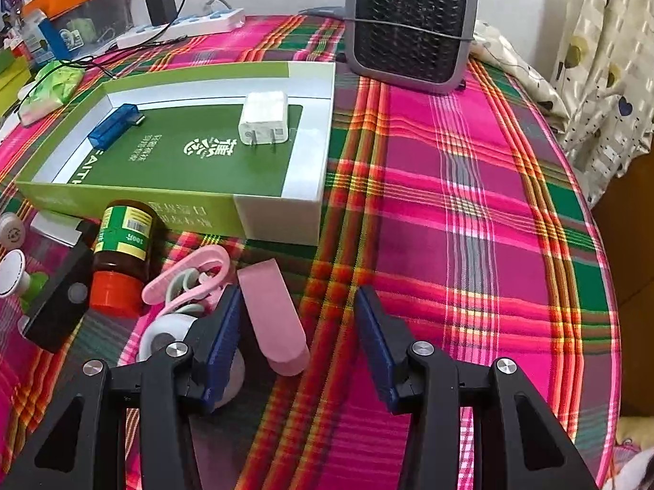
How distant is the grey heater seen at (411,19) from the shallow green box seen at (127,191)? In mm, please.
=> 245
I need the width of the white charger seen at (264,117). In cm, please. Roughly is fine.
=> 3
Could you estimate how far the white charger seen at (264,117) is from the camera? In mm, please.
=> 186
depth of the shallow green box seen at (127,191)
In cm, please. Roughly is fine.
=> 13
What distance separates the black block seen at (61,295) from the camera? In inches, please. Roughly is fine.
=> 4
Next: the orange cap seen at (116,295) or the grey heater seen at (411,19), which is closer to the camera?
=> orange cap
